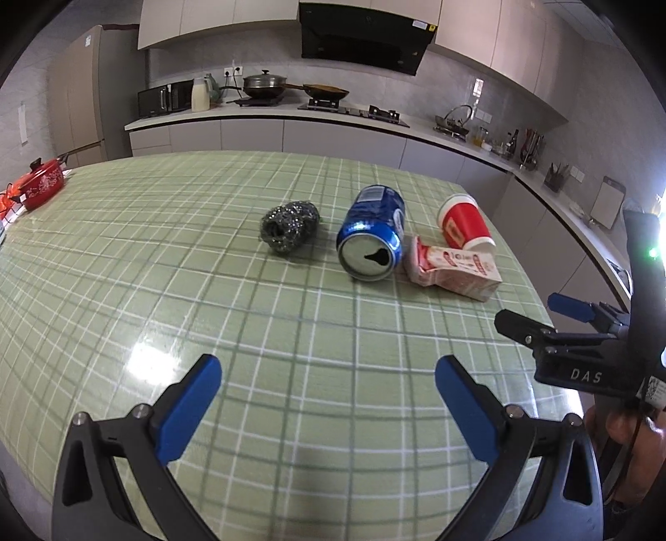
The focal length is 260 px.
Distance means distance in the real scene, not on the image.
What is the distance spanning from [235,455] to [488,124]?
8.197 feet

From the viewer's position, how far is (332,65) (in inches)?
54.67

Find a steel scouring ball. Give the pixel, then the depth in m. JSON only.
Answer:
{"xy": [290, 227], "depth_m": 0.241}

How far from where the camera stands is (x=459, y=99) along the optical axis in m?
1.436

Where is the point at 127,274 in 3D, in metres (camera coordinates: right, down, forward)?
(-0.214, -0.012, 0.216)

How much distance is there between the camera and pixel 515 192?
133.4cm

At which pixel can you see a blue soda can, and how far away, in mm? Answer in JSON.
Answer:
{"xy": [373, 233], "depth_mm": 212}

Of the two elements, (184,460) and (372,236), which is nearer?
(184,460)

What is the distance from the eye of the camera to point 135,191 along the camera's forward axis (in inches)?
13.39

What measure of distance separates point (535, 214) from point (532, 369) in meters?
1.559

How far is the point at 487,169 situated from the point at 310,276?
1.787 metres

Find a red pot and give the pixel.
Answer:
(42,183)

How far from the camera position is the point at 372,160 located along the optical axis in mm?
1465

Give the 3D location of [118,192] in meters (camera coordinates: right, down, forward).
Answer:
(-0.389, -0.173, 0.339)

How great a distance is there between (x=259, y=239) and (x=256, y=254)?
0.027 meters

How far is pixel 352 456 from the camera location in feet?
0.453

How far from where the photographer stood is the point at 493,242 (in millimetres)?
256

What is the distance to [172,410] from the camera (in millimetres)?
66

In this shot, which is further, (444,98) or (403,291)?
(444,98)

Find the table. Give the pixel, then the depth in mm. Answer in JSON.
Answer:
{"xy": [167, 258], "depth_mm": 240}
